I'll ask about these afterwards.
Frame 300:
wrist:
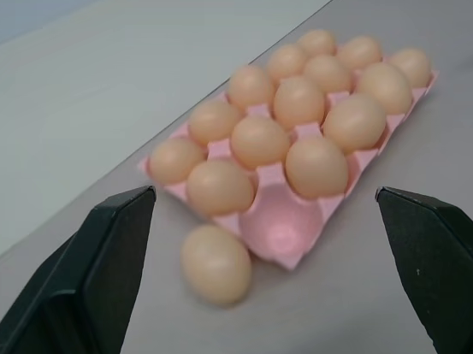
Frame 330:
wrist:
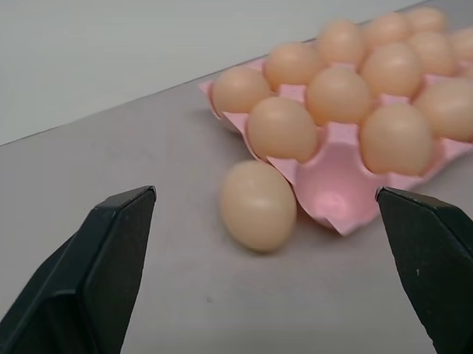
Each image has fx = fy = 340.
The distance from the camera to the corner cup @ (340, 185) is 19.4 cm.
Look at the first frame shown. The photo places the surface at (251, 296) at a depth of 20.0 cm.
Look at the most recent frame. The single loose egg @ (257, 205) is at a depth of 16.3 cm.
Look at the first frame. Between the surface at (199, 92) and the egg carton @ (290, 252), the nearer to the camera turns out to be the egg carton @ (290, 252).
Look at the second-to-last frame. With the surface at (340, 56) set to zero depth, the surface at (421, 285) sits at -21.8 cm.
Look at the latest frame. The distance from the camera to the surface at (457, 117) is 19.3 cm.
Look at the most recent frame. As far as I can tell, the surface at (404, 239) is 8.9 cm from the camera.
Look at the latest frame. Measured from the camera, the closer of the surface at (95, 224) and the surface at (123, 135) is the surface at (95, 224).
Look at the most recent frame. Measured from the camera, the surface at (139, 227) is 8.7 cm away.
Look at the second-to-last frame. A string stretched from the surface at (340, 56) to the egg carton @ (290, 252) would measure 19.1 cm.
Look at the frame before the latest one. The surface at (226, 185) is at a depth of 20.8 cm.
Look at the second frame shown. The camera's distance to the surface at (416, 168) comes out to 18.3 cm.
